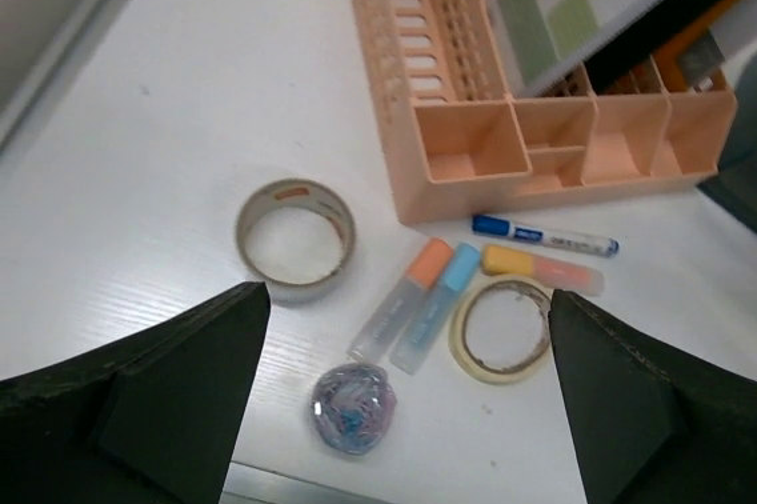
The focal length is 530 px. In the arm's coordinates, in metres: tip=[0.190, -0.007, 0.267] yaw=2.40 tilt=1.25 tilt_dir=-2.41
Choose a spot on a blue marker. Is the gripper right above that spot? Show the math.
Blue marker: at (489, 226)
Where the gripper would land: (311, 381)
Gap right in the picture ≈ 0.139 m
Gap up in the picture ≈ 0.135 m
Picture right, in the arm's axes = (cos(yaw), sin(yaw)) = (cos(2.40), sin(2.40)) = (-0.737, 0.675)
Picture up, in the arm's axes = (-sin(yaw), cos(yaw)) = (-0.675, -0.737)
Move = gap right × picture right + gap up × picture up = 0.139 × (-0.737, 0.675) + 0.135 × (-0.675, -0.737) = (-0.194, -0.006) m
New position = tip + move = (0.190, -0.007) + (-0.194, -0.006) = (-0.004, -0.013) m
Length of the move = √((-0.194)² + (-0.006)²) = 0.194 m
Lined up (within 0.02 m)? 0.194 ≥ 0.02, so no
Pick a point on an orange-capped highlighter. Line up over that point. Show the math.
Orange-capped highlighter: at (557, 275)
Where the gripper would land: (311, 381)
Gap right in the picture ≈ 0.202 m
Gap up in the picture ≈ 0.097 m
Picture right, in the arm's axes = (cos(yaw), sin(yaw)) = (cos(2.40), sin(2.40)) = (-0.737, 0.675)
Picture up, in the arm's axes = (-sin(yaw), cos(yaw)) = (-0.675, -0.737)
Move = gap right × picture right + gap up × picture up = 0.202 × (-0.737, 0.675) + 0.097 × (-0.675, -0.737) = (-0.214, 0.065) m
New position = tip + move = (0.190, -0.007) + (-0.214, 0.065) = (-0.024, 0.058) m
Length of the move = √((-0.214)² + 0.065²) = 0.224 m
Lined up before the move (within 0.02 m)? 0.224 ≥ 0.02, so no
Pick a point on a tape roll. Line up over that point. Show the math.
Tape roll: at (525, 286)
Where the gripper would land: (311, 381)
Gap right in the picture ≈ 0.173 m
Gap up in the picture ≈ 0.085 m
Picture right, in the arm's axes = (cos(yaw), sin(yaw)) = (cos(2.40), sin(2.40)) = (-0.737, 0.675)
Picture up, in the arm's axes = (-sin(yaw), cos(yaw)) = (-0.675, -0.737)
Move = gap right × picture right + gap up × picture up = 0.173 × (-0.737, 0.675) + 0.085 × (-0.675, -0.737) = (-0.185, 0.054) m
New position = tip + move = (0.190, -0.007) + (-0.185, 0.054) = (0.005, 0.047) m
Length of the move = √((-0.185)² + 0.054²) = 0.193 m
Lined up before the move (within 0.02 m)? 0.193 ≥ 0.02, so no
